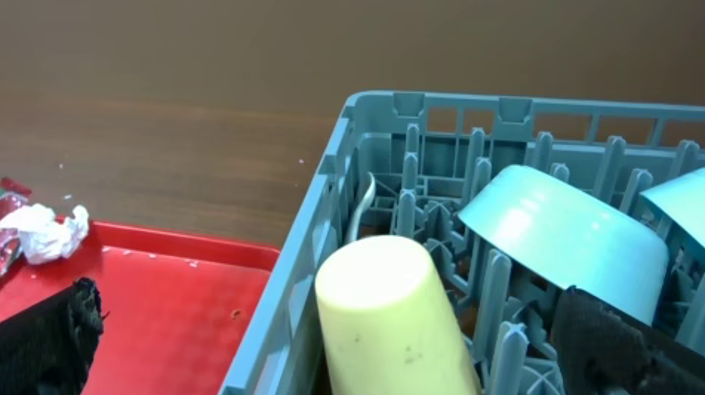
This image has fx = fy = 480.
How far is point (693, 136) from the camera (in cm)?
42.2
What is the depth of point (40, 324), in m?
0.076
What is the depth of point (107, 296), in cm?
35.7
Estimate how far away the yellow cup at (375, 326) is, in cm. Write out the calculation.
Physical size ≈ 6.1 cm
Opposite edges: (324, 335), (452, 314)
Size in pixels = √((452 - 324)² + (335 - 314)²) = 130 px
Depth = focal length × physical size / size in pixels = 480 × 6.1 / 130 = 22.5 cm
